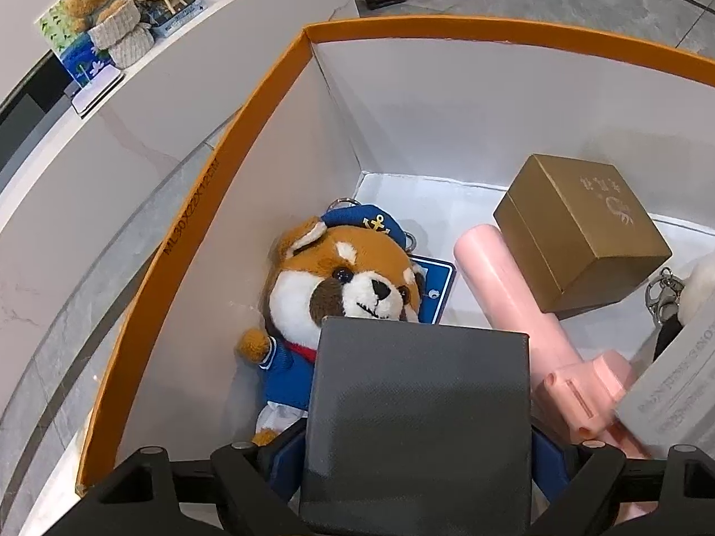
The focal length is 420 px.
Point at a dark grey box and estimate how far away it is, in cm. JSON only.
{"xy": [418, 410], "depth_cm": 12.4}
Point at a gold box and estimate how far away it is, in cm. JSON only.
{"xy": [580, 237], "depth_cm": 14.8}
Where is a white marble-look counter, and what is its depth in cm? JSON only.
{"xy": [222, 64], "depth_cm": 83.0}
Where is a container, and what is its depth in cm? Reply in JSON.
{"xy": [474, 27], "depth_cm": 13.7}
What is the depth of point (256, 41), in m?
0.858
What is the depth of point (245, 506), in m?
0.072
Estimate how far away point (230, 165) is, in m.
0.137
